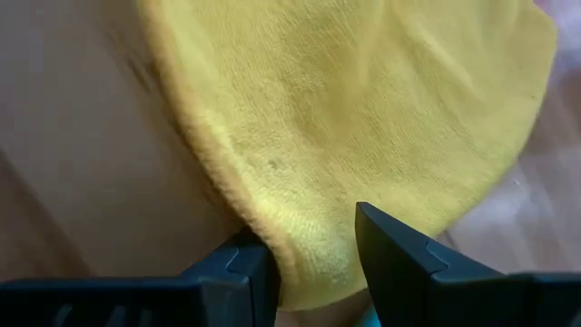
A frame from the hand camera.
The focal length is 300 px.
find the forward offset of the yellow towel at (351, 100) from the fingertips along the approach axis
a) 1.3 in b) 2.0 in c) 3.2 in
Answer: a
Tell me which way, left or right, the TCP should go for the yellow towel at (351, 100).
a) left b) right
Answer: b
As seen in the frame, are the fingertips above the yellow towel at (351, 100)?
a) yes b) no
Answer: b
